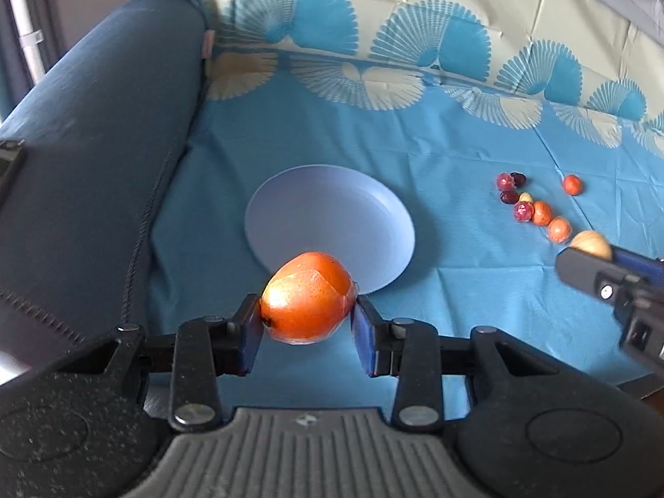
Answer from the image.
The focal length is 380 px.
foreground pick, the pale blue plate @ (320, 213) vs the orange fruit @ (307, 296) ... orange fruit
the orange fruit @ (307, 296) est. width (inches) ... 1.5
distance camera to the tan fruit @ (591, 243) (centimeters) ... 16.1
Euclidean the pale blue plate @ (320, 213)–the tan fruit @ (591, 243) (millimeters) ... 345
